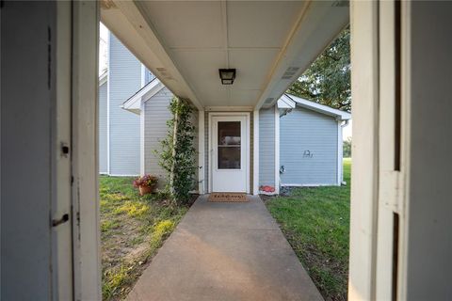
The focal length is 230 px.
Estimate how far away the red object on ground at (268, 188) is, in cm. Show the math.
Opposite edges: (260, 188), (275, 189)
Real size: about 37.7 cm
Apparent size = sqrt((275 - 260)^2 + (189 - 188)^2) = 15 px
Depth = focal length * real size / apparent size = 230 * 37.7 / 15 = 578.1 cm
